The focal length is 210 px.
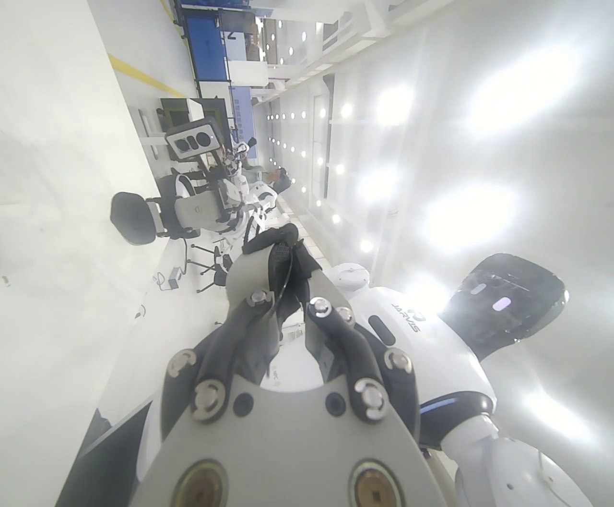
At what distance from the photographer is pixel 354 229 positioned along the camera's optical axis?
5.384 meters

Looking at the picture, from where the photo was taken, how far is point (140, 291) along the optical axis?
447 mm

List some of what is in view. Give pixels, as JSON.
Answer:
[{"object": "thin black zip tie", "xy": [288, 278]}]

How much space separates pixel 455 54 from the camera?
2.334 meters

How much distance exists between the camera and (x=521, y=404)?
8.250 ft

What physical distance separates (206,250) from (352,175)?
144.75 inches

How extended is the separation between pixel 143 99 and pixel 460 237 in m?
3.977

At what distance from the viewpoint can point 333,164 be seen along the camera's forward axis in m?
5.796

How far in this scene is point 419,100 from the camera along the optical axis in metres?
2.802

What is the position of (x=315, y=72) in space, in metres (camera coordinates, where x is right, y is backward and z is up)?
(0.487, -5.187, 4.332)

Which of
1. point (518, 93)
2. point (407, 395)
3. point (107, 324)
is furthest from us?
point (518, 93)

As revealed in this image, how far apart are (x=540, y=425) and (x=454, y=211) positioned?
2521mm

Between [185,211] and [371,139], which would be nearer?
[185,211]

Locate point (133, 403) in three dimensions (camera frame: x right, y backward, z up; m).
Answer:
(-0.957, -1.262, -0.894)

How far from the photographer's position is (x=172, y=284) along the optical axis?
210.7 centimetres

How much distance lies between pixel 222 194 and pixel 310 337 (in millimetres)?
363

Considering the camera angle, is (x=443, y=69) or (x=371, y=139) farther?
(x=371, y=139)

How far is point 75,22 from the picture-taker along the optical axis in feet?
1.206
